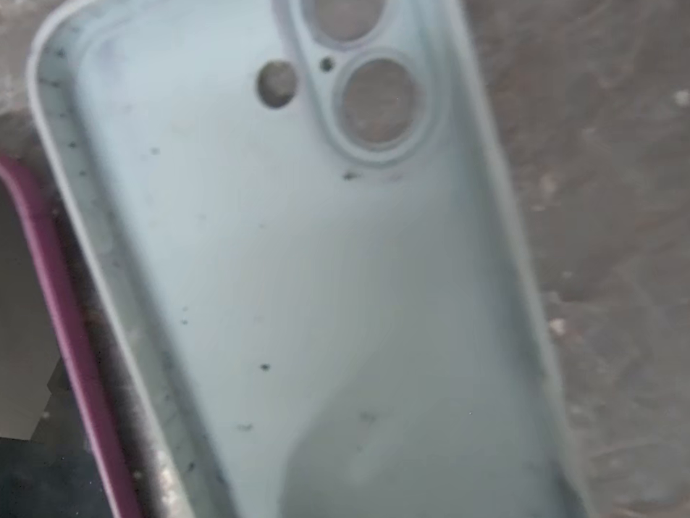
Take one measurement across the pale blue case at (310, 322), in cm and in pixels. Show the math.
Real span ≈ 8.3 cm
Edges: (129, 372), (529, 262)
Span in the image = √((529 - 129)² + (372 - 262)²) = 415 px
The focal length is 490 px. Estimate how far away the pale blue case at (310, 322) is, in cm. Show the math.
Distance = focal length · real span / span in the image = 490 · 8.3 / 415 = 9.8 cm
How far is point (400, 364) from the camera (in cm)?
9.6
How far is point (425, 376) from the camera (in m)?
0.096
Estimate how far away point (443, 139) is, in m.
0.088
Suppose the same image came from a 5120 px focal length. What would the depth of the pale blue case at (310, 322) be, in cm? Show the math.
Distance = focal length · real span / span in the image = 5120 · 8.3 / 415 = 102.4 cm
